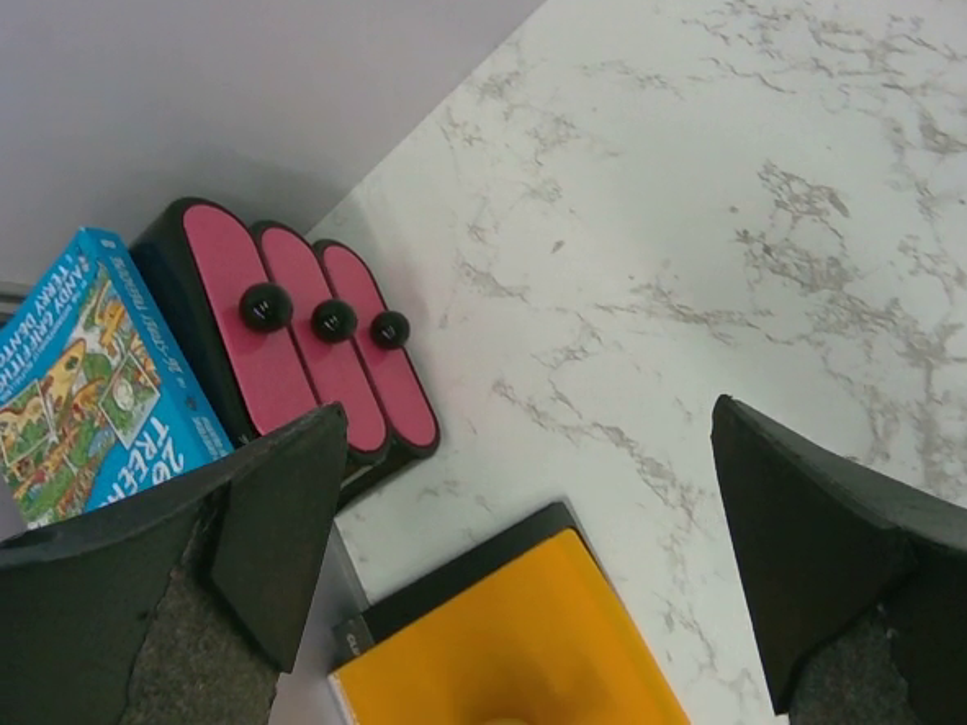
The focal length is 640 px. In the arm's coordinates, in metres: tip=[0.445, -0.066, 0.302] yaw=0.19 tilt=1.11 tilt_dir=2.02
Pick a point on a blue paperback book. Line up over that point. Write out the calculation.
Blue paperback book: pixel (107, 414)
Going straight down, the gripper lands at: (745, 430)
Error right in the picture: about -0.298 m
Error up in the picture: about 0.009 m
Picture right, in the arm's axes = (cos(yaw), sin(yaw)) = (cos(0.19), sin(0.19)) = (0.982, 0.189)
Picture up, in the arm's axes = (-sin(yaw), cos(yaw)) = (-0.189, 0.982)
Move = error right * picture right + error up * picture up = -0.298 * (0.982, 0.189) + 0.009 * (-0.189, 0.982) = (-0.294, -0.047) m
Goal = tip + move = (0.445, -0.066) + (-0.294, -0.047) = (0.151, -0.113) m
Length of the move = sqrt((-0.294)^2 + (-0.047)^2) = 0.298 m
Lined up already (within 0.02 m)? 0.298 >= 0.02, so no
